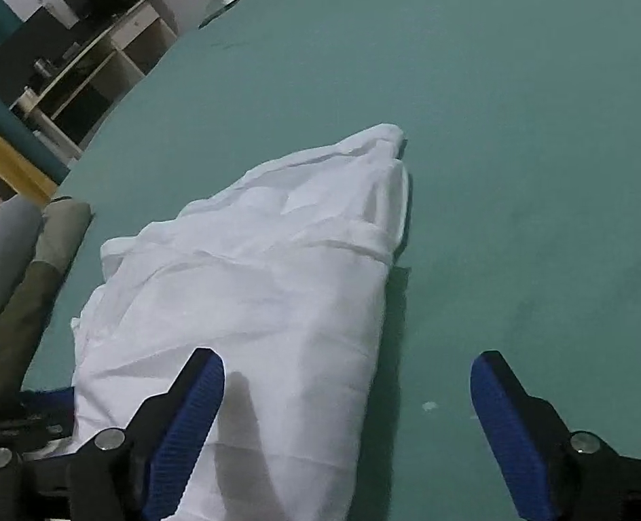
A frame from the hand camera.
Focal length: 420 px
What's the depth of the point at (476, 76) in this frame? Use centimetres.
~23.6 centimetres
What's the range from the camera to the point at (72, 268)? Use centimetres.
~47.2 centimetres
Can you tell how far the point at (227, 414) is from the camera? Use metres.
~0.128 metres
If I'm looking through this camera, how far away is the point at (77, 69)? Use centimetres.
~153.4 centimetres
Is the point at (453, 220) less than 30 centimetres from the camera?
yep
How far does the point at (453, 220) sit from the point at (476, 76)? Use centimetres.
~11.7 centimetres
